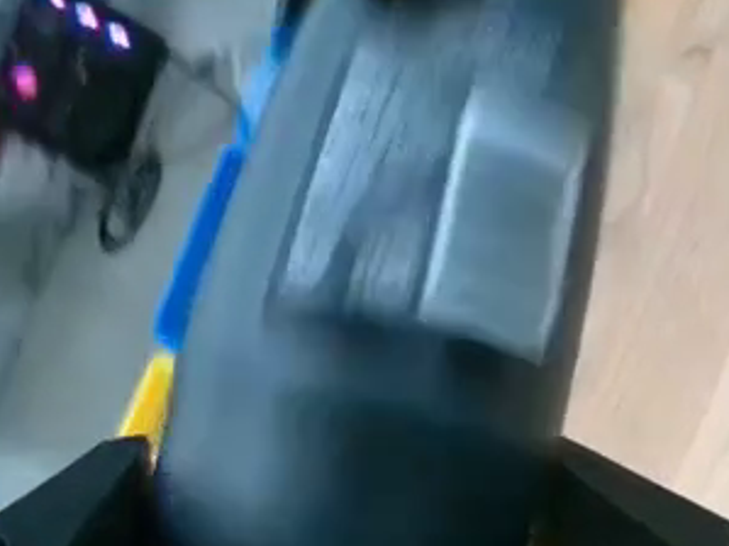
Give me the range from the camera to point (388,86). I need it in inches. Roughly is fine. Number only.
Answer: 3
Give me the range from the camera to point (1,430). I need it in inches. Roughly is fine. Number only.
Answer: 97
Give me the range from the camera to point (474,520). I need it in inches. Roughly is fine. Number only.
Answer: 3
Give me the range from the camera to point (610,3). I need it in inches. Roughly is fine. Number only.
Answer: 3
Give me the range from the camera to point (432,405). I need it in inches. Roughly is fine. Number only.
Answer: 3
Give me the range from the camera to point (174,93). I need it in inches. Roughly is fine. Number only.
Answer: 88
